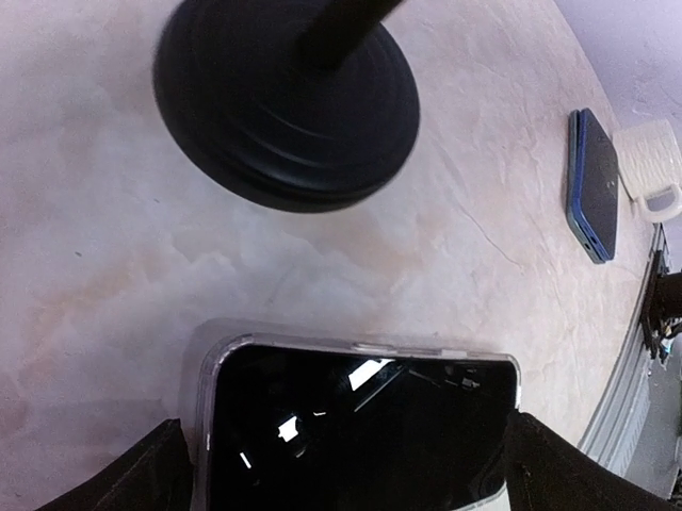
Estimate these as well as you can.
what is the distance from camera to point x=574, y=20 minus the distance to point x=600, y=298
I need it in centimeters. Round it. Don't use digits.
Answer:
Twenty centimetres
How far does point x=181, y=366 lie from the point of view of this shot, in centimeters? Round it. Don't use digits.
Answer:
Ten centimetres
please estimate depth for point x=434, y=40
I need it in centimeters. Round it. Don't use digits.
Answer:
Twenty centimetres
